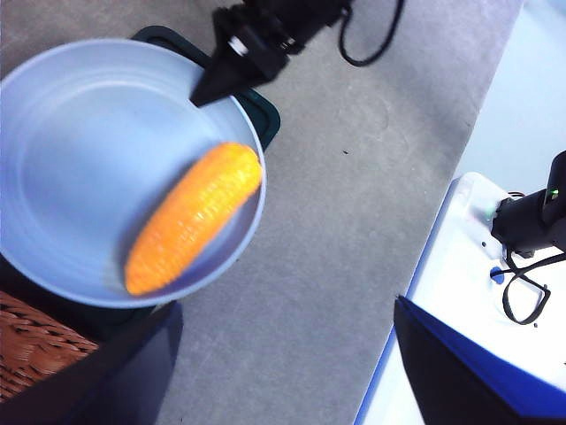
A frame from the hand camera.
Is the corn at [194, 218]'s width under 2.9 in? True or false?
True.
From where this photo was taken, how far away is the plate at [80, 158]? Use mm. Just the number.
304
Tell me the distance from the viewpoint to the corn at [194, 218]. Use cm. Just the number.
30
